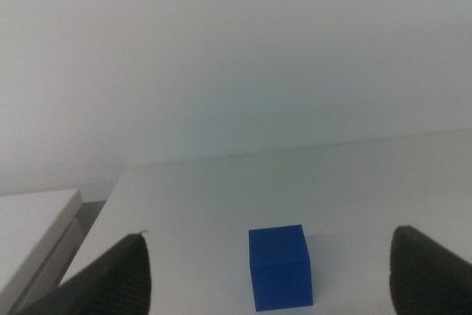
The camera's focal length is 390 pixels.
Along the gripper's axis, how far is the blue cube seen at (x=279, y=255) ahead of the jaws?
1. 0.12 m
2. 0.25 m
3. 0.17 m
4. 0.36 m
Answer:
3
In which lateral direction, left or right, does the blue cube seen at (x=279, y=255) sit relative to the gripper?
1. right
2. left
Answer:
1
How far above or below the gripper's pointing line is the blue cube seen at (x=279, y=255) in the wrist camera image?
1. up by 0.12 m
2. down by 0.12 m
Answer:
2
